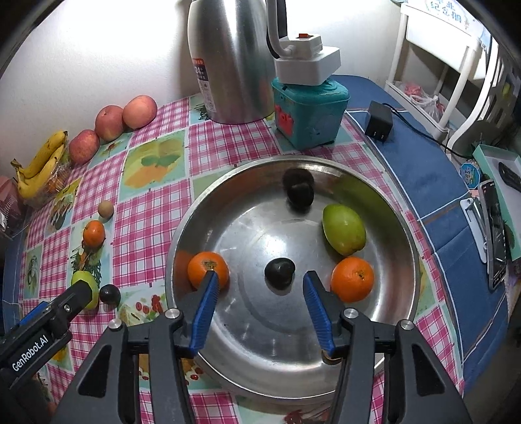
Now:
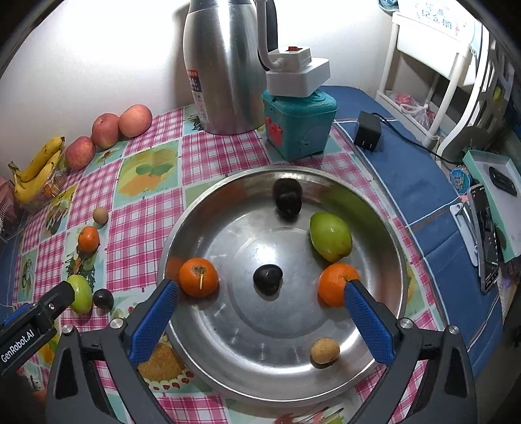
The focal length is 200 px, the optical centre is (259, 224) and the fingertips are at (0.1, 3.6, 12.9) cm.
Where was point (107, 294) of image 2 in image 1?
[113, 290]
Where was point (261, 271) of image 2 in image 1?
[274, 265]
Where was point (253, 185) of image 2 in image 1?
[263, 175]
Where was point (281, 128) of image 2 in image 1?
[292, 117]
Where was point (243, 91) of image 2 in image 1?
[251, 79]
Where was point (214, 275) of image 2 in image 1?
[224, 269]
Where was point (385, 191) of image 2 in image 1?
[397, 183]
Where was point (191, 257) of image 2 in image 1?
[200, 251]
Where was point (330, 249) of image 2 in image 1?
[344, 242]
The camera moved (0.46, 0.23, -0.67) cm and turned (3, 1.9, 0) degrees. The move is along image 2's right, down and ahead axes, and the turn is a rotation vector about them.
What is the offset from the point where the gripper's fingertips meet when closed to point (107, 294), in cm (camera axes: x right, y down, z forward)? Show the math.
Same point in image 1: (113, 290)
Lens distortion: too large to triangulate
Depth ~ 16.9 cm
Right of the camera ~ -17.4 cm
Down from the camera ~ 8.0 cm
Offset = (right, down, depth) - fingertips = (-17.4, 8.0, 16.9) - (0.1, 3.6, 12.9) = (-17.5, 4.4, 4.0) cm
Would closing now pinch that exact spot? no
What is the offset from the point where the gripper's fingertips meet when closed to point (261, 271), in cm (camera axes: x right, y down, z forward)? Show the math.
Same point in image 1: (274, 265)
Lens distortion: small
Corrected for the turn = (274, 265) rotated by (-3, -1.9, 0) degrees = (267, 276)
Disparity in x = 267 - 261 = 6 px, too small to triangulate
Depth ~ 17.6 cm
Right of the camera = (x - centre x) * depth / focal length = (261 - 259) * 17.6 / 200 = 0.2 cm
Down from the camera = (y - centre y) * depth / focal length = (271 - 224) * 17.6 / 200 = 4.1 cm
Offset = (right, down, depth) - fingertips = (0.2, 4.1, 17.6) - (0.1, 3.6, 12.9) = (0.1, 0.5, 4.7) cm
Would closing now pinch that exact spot? no
